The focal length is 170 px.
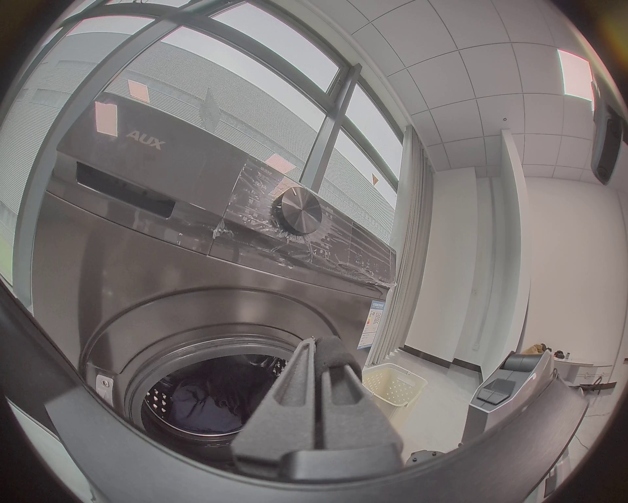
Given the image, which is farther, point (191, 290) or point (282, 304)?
point (282, 304)

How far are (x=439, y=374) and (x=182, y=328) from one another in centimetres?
235.3

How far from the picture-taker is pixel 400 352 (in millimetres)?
1958

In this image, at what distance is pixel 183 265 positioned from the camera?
13.7 centimetres

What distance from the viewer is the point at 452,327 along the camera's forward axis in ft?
5.522

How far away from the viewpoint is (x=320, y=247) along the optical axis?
0.741ft

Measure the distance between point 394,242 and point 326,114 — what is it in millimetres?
1312

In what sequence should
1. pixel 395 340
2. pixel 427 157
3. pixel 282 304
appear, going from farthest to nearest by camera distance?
pixel 427 157 → pixel 395 340 → pixel 282 304

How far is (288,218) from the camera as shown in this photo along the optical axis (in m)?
0.184

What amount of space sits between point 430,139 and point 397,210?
134.6cm

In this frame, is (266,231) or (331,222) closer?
(266,231)

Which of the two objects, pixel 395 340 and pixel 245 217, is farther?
pixel 395 340

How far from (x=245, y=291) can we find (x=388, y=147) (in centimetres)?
217.8

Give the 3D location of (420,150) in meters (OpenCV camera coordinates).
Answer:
(1.502, -1.399, 1.926)

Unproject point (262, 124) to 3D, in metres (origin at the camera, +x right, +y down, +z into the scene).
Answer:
(-0.318, -0.787, 0.891)

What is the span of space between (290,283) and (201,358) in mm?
140

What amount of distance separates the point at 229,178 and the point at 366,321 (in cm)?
34.1

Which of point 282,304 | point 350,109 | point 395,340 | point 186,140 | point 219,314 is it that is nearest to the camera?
point 186,140

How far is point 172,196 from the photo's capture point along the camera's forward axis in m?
0.118

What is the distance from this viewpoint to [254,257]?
178mm

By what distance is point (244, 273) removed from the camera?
174mm

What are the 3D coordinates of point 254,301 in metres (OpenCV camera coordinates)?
(-0.070, 0.060, 0.190)

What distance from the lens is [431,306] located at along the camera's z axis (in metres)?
1.956
